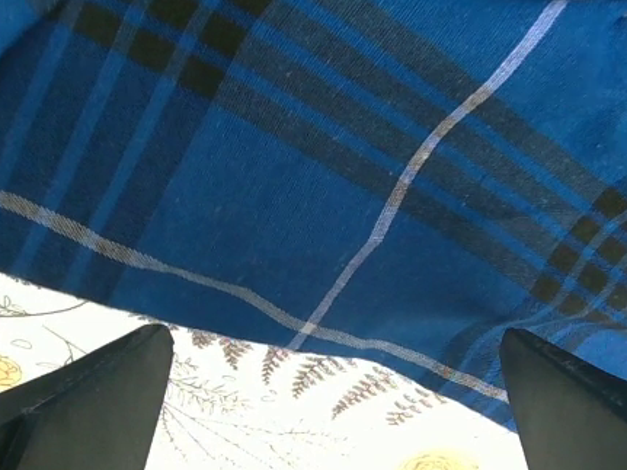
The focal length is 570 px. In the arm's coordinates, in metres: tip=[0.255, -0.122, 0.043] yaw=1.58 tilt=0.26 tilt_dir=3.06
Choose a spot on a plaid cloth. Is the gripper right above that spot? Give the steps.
Plaid cloth: at (387, 140)
Spot straight below the gripper: (333, 335)
Error right in the image ≈ 0.011 m
Error up in the image ≈ 0.054 m
Image right, in the arm's axes = (cos(yaw), sin(yaw)) = (cos(1.58), sin(1.58)) = (-0.009, 1.000)
Image up, in the arm's axes = (-sin(yaw), cos(yaw)) = (-1.000, -0.009)
Move = error right * image right + error up * image up = 0.011 * (-0.009, 1.000) + 0.054 * (-1.000, -0.009) = (-0.054, 0.011) m
Target = tip + move = (0.255, -0.122) + (-0.054, 0.011) = (0.201, -0.111) m
Length of the move = sqrt((-0.054)^2 + 0.011^2) = 0.055 m
Lined up (within 0.02 m)? 0.055 >= 0.02, so no
